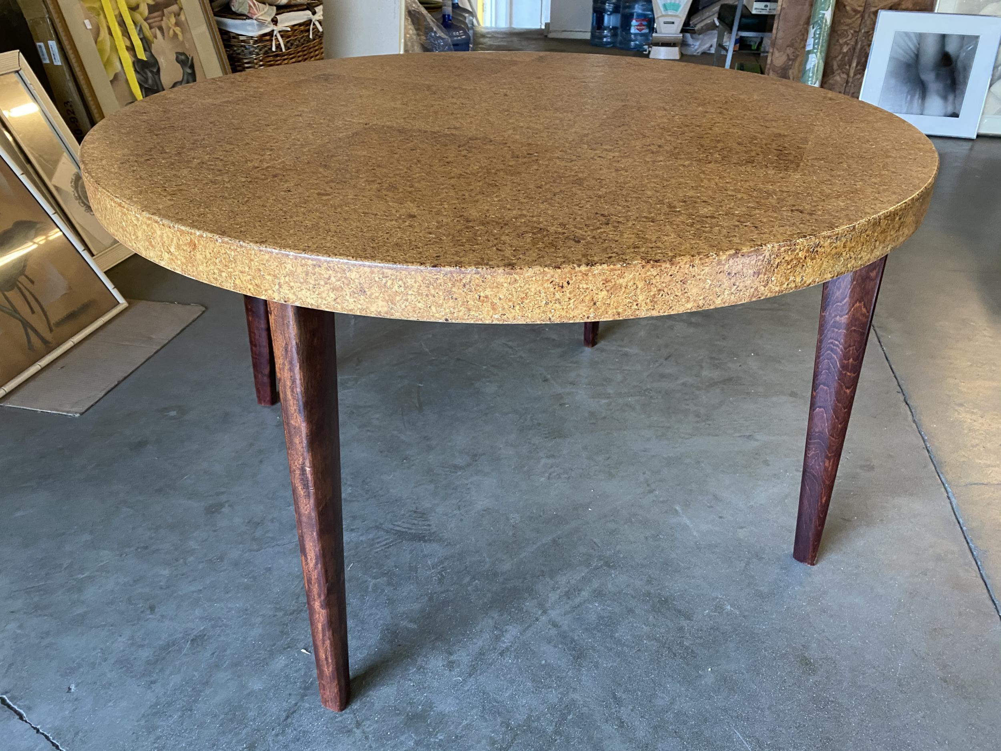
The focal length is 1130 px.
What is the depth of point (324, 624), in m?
1.857
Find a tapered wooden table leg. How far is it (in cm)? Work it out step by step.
Position in the image: (316, 483)
Opposite edges: (298, 309), (337, 711)
Size in the image = sqrt((337 - 298)**2 + (711 - 309)**2) = 404 px
True size ~ 62.0 cm
Distance = focal length * true size / size in the image = 1130 * 62.0 / 404 = 173.4 cm
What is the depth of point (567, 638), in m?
2.073
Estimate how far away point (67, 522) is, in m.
2.307
